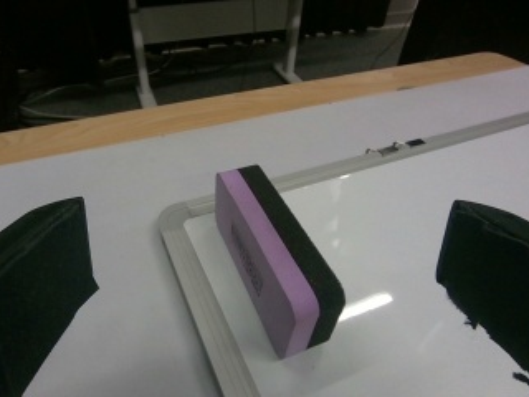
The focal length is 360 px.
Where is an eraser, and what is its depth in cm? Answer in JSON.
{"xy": [291, 283], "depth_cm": 16.5}
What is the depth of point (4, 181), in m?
0.304
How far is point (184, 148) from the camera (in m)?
0.343
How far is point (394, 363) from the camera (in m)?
0.190
